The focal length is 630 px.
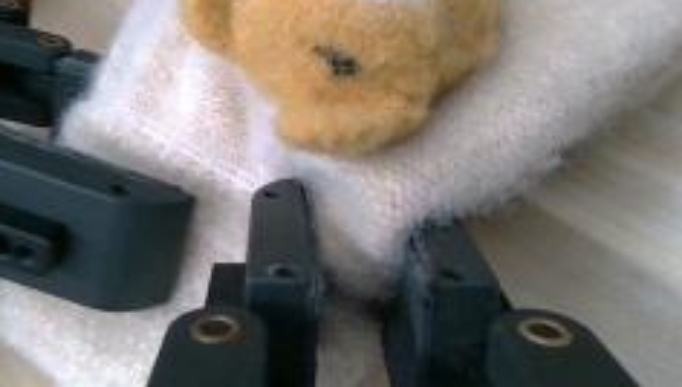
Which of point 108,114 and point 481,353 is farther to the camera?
point 108,114

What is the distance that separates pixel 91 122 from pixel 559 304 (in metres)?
0.09

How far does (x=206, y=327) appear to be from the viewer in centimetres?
6.8

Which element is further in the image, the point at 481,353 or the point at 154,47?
the point at 154,47

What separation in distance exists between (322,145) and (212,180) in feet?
0.08

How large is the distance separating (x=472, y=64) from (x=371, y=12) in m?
0.02

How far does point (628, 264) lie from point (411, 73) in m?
0.06

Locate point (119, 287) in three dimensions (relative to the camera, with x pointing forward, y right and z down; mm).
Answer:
(85, -31, 13)

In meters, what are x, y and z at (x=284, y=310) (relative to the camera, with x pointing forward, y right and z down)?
(0.071, -0.007, 0.013)

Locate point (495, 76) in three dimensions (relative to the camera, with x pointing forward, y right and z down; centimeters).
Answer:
(9.2, 2.2, -1.7)

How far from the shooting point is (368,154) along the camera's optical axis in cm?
8.9

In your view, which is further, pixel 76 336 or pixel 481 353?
pixel 76 336

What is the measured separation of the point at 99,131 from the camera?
0.350 feet

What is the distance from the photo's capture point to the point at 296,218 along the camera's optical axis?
85 mm

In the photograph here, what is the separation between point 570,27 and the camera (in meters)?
0.09

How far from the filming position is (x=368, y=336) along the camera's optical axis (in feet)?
0.31

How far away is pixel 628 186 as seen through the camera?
12.0 centimetres

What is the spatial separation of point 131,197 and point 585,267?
8.1 cm

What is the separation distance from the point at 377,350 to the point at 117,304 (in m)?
0.04

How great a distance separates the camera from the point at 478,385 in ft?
0.25

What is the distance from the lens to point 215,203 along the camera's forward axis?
0.10 meters

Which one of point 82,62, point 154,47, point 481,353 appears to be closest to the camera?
point 481,353

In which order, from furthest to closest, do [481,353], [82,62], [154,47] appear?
[82,62]
[154,47]
[481,353]
